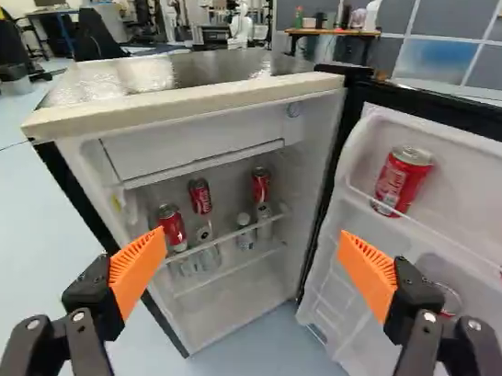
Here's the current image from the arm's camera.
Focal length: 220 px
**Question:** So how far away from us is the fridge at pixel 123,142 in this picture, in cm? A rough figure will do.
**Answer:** Roughly 34 cm.

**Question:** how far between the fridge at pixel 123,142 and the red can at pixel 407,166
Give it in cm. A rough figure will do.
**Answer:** I'd say 42 cm.

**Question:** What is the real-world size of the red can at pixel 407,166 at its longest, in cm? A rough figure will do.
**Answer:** My estimate is 11 cm.

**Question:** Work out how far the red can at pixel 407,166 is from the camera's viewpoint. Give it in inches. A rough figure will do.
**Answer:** The camera is 12 in from the red can at pixel 407,166.

